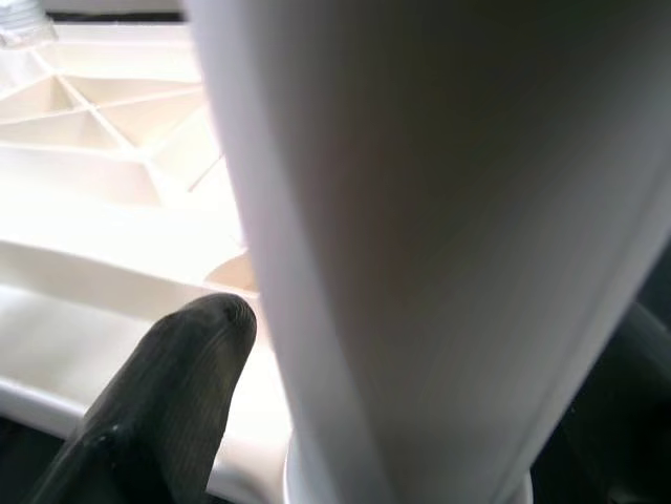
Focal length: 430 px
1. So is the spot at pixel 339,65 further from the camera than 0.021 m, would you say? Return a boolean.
True
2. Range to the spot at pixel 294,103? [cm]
7.9 cm
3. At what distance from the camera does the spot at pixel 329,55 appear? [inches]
1.6 in
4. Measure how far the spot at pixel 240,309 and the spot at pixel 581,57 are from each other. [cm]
7.1 cm
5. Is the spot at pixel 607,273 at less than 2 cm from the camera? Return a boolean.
False
